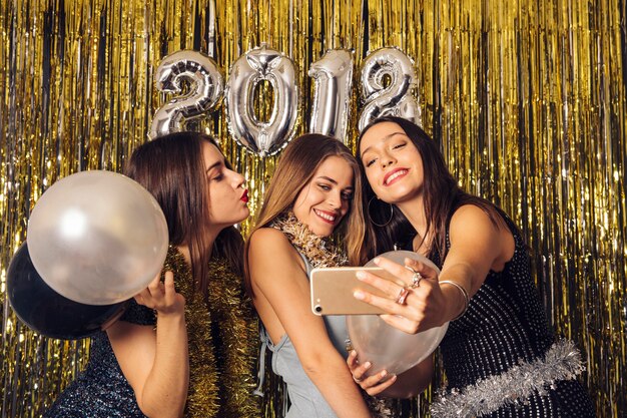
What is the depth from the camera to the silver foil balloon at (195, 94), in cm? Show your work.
Opposite edges: (181, 50), (180, 131)
True size across the view ~ 31.4 cm
Size in pixels = sqrt((181 - 180)**2 + (131 - 50)**2) = 81 px
Focal length ~ 710 px
Distance from the camera = focal length * true size / size in pixels = 710 * 31.4 / 81 = 275.2 cm
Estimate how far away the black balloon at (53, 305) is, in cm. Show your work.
Opposite edges: (14, 254), (117, 316)
True size across the view ~ 24.5 cm
Size in pixels = sqrt((117 - 14)**2 + (316 - 254)**2) = 120 px
Distance from the camera = focal length * true size / size in pixels = 710 * 24.5 / 120 = 145.0 cm
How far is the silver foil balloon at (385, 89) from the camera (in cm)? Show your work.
Opposite edges: (397, 47), (360, 132)
True size across the view ~ 35.6 cm
Size in pixels = sqrt((397 - 360)**2 + (132 - 47)**2) = 93 px
Distance from the camera = focal length * true size / size in pixels = 710 * 35.6 / 93 = 271.8 cm
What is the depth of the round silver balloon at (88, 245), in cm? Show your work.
Opposite edges: (25, 240), (168, 240)
True size across the view ~ 26.5 cm
Size in pixels = 168 - 25 = 143 px
Distance from the camera = focal length * true size / size in pixels = 710 * 26.5 / 143 = 131.6 cm
